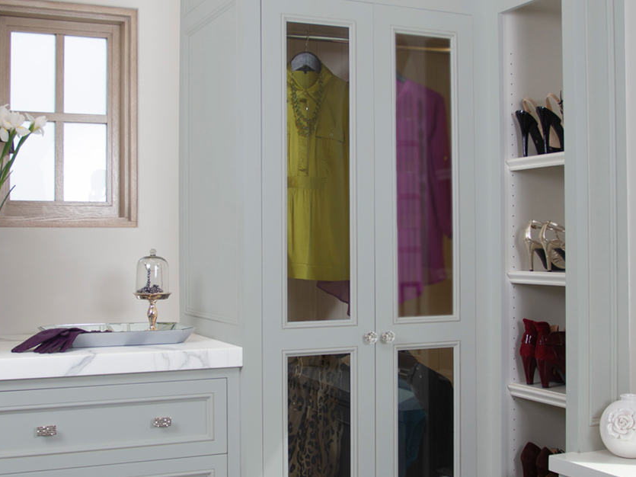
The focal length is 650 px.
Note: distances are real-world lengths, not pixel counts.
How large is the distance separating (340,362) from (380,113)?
80cm

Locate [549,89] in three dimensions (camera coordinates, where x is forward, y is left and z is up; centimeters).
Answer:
(227, -80, 52)

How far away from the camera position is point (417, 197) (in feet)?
7.02

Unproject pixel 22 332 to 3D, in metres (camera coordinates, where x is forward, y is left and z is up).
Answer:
(2.28, 1.06, -0.34)

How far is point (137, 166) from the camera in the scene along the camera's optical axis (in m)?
2.42

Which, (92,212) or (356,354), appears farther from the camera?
(92,212)

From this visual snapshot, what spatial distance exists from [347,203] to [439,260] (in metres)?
0.38

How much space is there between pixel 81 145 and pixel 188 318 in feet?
2.55

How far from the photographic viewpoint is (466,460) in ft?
7.15

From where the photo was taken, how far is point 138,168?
2427mm

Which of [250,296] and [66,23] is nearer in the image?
[250,296]

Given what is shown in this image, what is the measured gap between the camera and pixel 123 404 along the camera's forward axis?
5.88 ft

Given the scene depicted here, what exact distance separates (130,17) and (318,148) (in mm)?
988

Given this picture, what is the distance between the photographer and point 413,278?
213cm

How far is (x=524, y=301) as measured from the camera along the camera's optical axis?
7.25 ft

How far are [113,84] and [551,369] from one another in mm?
1868

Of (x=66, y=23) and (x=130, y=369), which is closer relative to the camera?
(x=130, y=369)

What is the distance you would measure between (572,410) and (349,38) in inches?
51.8

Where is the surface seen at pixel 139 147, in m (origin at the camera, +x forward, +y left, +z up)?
(2.43, 0.68, 0.35)

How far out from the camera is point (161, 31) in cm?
246

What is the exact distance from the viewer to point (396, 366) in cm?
209
